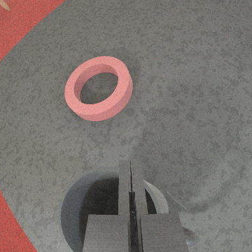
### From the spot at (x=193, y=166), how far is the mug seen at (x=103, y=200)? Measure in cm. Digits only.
12.4

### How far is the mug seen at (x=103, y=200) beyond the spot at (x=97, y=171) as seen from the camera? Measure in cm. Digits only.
8.1

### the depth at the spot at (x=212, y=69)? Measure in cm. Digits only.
28.9

